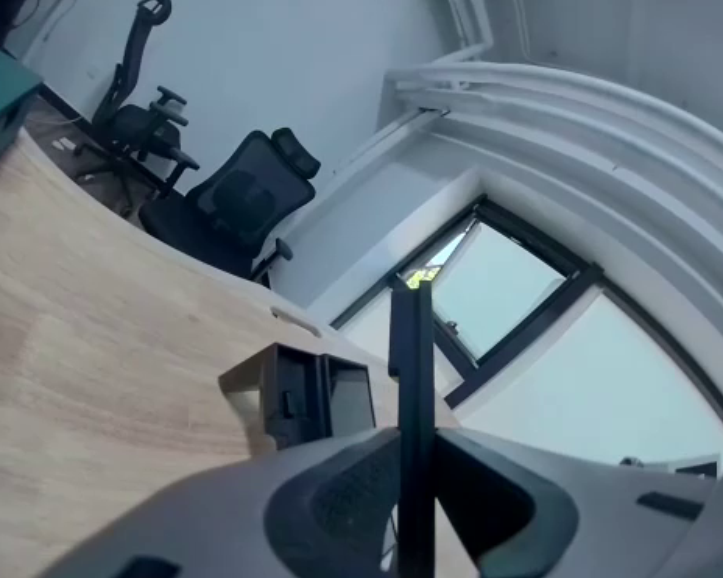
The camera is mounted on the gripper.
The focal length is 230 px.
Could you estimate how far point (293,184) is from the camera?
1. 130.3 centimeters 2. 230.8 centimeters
1. 130.3 centimeters
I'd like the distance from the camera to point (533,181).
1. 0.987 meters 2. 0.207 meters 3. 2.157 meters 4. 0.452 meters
1. 0.987 meters
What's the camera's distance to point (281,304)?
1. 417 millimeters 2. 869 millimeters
1. 417 millimeters
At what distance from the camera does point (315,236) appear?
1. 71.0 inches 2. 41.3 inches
1. 71.0 inches
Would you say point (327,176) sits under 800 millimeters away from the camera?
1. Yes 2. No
2. No
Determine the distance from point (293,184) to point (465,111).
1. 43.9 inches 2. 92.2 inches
1. 43.9 inches
